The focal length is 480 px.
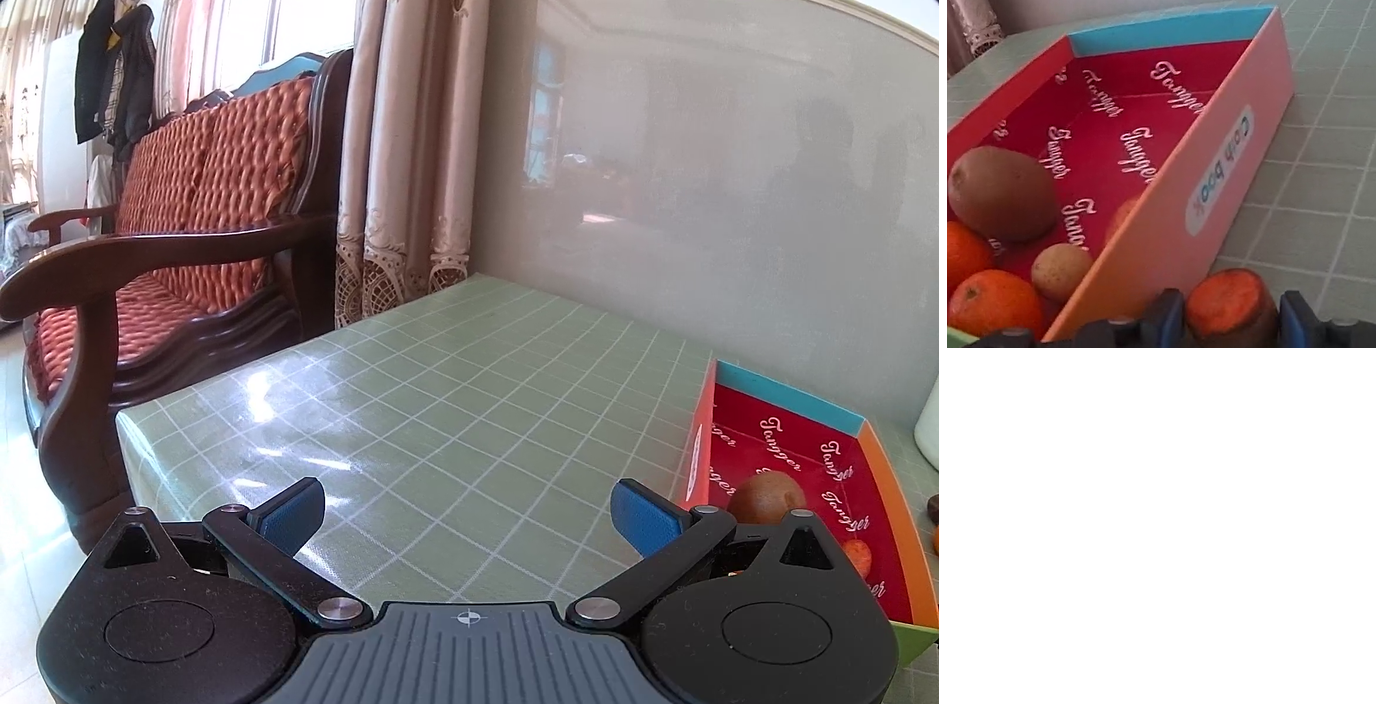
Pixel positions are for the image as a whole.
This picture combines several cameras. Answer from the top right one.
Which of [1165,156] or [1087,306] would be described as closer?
[1087,306]

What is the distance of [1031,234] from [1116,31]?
0.521 feet

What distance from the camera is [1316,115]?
0.858ft

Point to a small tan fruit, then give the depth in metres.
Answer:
(1061, 272), 0.190 metres

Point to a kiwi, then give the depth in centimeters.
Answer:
(1003,194), 21.9 centimeters

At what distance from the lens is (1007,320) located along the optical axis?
6.59 inches

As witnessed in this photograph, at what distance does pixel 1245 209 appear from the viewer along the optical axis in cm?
21.9

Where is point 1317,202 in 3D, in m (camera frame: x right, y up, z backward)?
(0.069, -0.013, -0.207)

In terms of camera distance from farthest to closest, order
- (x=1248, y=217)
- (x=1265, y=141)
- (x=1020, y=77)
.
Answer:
(x=1020, y=77) → (x=1265, y=141) → (x=1248, y=217)

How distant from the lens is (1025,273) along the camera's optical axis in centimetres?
22.9

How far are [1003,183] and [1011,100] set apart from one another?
0.10m

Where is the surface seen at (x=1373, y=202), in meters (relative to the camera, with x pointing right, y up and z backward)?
(0.091, -0.012, -0.194)

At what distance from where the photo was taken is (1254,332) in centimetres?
12.6

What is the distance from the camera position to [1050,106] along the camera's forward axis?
333 mm

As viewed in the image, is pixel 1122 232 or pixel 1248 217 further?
pixel 1248 217

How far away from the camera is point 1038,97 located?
324mm

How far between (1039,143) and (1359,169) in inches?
8.24

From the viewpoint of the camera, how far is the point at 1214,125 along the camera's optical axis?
18.9 cm

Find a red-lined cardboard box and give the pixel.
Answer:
[1223, 162]
